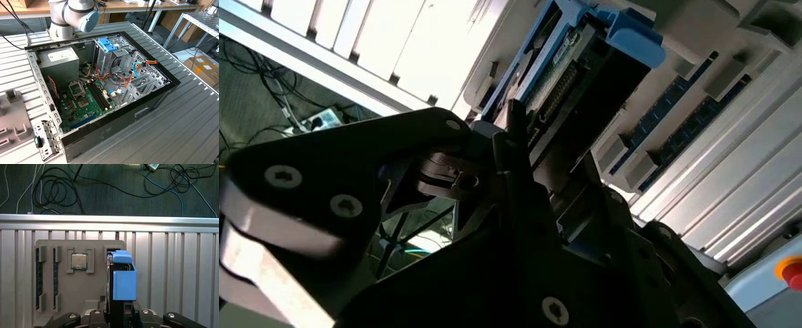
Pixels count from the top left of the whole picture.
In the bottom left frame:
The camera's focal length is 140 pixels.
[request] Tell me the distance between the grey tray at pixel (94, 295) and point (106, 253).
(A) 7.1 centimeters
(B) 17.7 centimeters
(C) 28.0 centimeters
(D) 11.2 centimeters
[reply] (D)
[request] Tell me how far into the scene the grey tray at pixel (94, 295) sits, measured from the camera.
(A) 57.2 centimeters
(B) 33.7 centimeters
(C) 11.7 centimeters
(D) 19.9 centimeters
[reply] (B)
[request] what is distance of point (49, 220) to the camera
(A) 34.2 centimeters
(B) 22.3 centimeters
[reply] (A)
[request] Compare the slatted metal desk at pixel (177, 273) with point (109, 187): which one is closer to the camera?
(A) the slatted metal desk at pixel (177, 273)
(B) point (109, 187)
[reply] (A)
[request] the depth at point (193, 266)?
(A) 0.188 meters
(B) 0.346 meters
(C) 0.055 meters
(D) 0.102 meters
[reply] (B)
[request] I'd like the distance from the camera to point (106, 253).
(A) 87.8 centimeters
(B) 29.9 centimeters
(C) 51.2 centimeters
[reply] (B)
